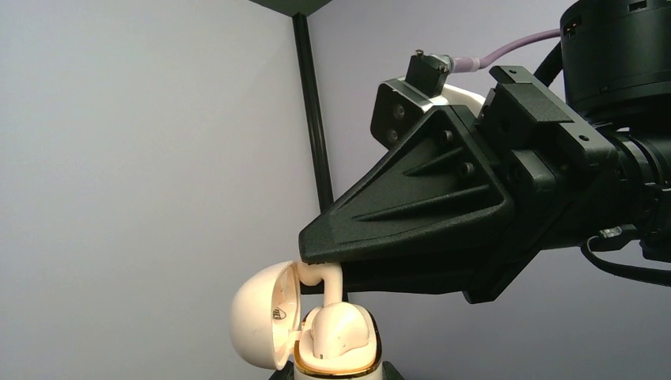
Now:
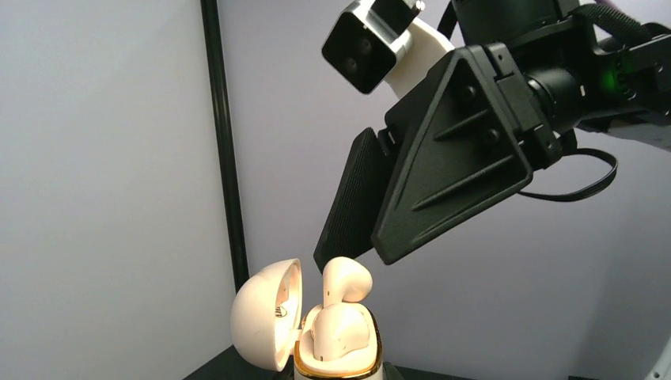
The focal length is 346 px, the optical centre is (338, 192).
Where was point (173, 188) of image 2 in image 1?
[277, 215]
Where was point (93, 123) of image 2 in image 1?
[210, 160]
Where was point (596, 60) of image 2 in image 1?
moved
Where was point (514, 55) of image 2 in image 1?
moved
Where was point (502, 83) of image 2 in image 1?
moved
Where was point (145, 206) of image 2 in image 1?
[253, 233]
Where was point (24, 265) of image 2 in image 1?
[159, 288]
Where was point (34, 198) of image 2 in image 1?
[166, 229]
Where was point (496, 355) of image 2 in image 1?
out of view
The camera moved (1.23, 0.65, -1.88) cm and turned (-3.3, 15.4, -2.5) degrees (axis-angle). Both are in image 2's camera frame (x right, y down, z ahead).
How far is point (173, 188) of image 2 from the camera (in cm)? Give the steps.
Match in image 1: (277, 215)
Lens distortion: small
Without the rotation = (277, 215) rotated by (3.3, -15.4, 2.5) degrees = (173, 191)
Parallax in y = 191 - 188 = 3 px, too small to triangulate
Estimated depth: about 74.1 cm
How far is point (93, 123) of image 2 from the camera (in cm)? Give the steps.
Match in image 1: (210, 160)
Lens distortion: small
Without the rotation = (210, 160) rotated by (3.3, -15.4, 2.5) degrees = (90, 124)
Parallax in x = 90 - 93 = -3 px, too small to triangulate
Estimated depth: about 59.8 cm
